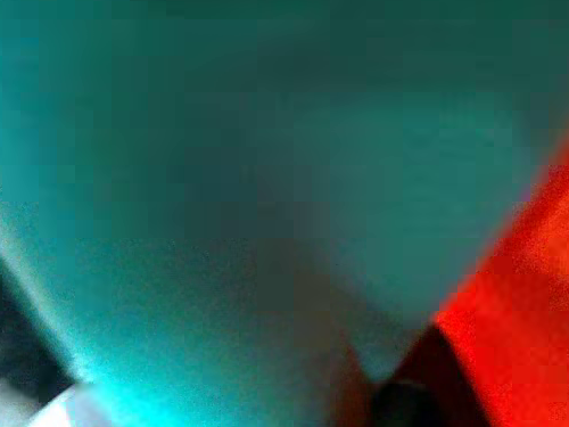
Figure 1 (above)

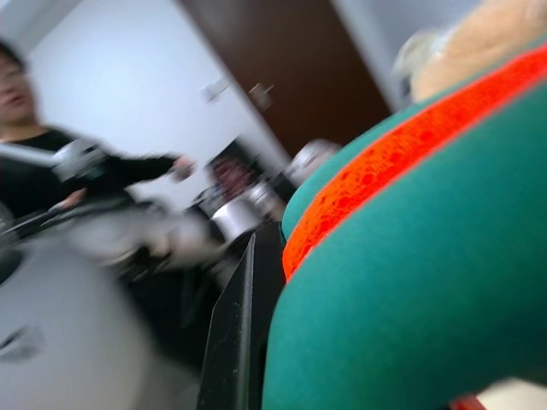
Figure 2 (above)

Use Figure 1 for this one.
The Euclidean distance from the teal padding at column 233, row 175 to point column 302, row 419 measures 31 mm.
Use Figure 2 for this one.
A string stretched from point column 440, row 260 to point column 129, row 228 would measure 338 mm.
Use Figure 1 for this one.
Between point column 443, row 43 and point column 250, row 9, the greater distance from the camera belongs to point column 443, row 43.
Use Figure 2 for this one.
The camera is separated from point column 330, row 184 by 67 mm.
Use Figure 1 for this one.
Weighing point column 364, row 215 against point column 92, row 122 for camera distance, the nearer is point column 92, row 122.
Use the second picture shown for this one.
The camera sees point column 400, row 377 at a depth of 46 mm.
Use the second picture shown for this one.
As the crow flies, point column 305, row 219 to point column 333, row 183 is 9 mm.
